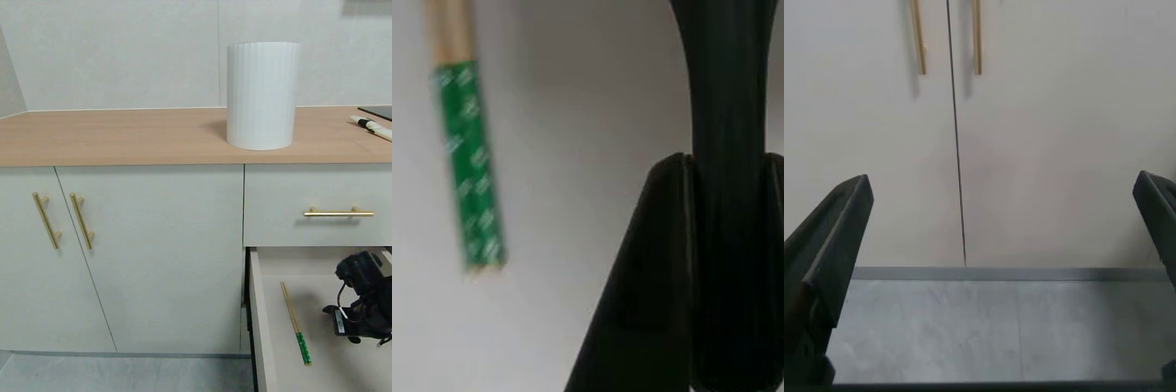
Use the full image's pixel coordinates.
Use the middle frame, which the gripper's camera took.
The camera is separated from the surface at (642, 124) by 7 in.
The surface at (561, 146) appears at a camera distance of 7 in.
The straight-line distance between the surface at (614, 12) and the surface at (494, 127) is 2 in.
